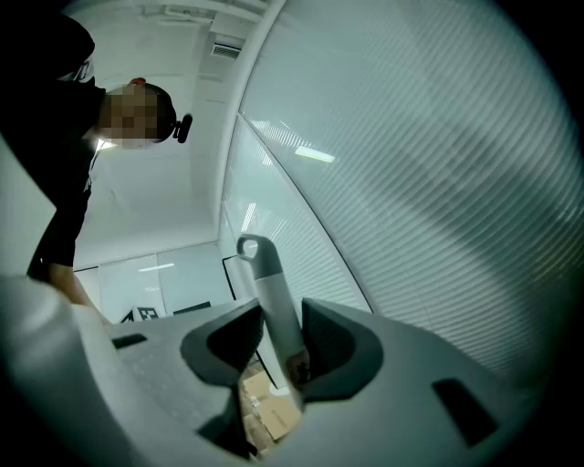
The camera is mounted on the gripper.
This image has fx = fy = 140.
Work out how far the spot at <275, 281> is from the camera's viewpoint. 8.9 cm
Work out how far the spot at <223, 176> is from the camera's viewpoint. 143.2 cm
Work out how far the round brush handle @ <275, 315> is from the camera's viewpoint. 8.5 cm
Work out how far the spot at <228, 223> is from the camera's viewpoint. 158.3 cm
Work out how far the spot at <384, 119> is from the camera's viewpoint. 26.9 cm
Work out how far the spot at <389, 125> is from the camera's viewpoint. 26.6 cm
